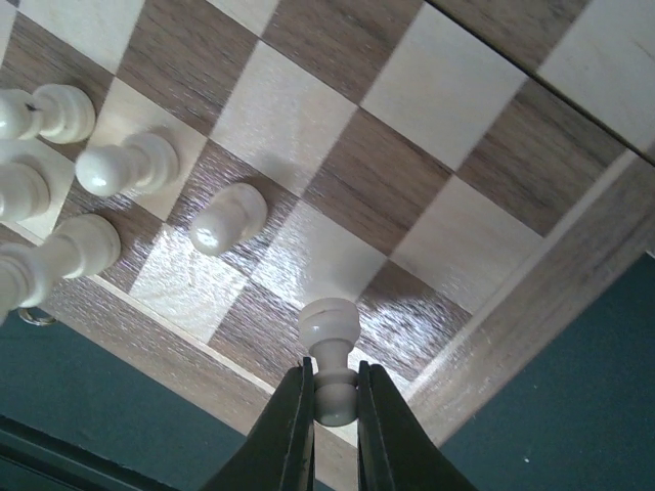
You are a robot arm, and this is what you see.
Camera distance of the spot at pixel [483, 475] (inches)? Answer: It's roughly 6.5 in from the lens.
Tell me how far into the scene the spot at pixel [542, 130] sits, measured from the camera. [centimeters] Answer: The camera is 9.9 cm from the spot at pixel [542, 130].
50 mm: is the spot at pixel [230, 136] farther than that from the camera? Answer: Yes.
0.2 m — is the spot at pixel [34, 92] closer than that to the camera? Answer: Yes.
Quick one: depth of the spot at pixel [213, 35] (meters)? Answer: Close to 0.102 m.
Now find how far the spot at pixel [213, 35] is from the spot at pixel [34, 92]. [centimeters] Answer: Roughly 5.0 cm in a straight line.
